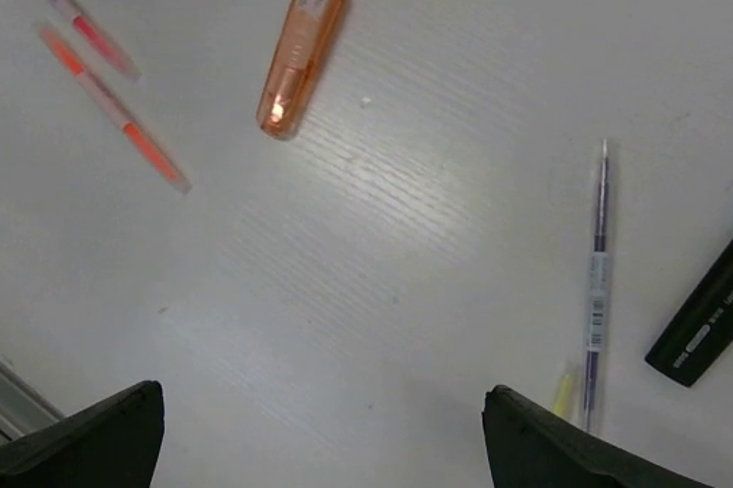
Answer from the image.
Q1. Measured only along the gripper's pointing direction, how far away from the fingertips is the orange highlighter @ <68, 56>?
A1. 28.1 cm

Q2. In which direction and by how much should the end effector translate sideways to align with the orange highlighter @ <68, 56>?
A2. Left: 17.4 cm

